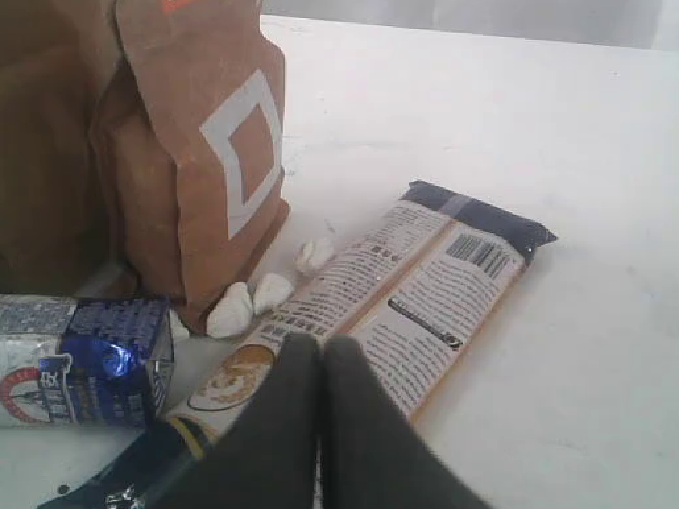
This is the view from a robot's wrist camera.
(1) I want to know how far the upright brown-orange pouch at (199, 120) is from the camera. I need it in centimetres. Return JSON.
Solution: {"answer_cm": 29.3}
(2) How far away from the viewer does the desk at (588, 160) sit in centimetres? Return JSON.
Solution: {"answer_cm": 51.4}
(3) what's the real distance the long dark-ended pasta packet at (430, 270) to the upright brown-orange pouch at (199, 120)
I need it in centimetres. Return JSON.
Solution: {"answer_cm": 15.3}
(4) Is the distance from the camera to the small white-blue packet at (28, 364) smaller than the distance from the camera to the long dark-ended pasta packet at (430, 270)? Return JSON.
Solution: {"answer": true}
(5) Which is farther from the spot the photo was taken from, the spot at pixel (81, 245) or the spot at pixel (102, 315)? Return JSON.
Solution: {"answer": "spot at pixel (81, 245)"}
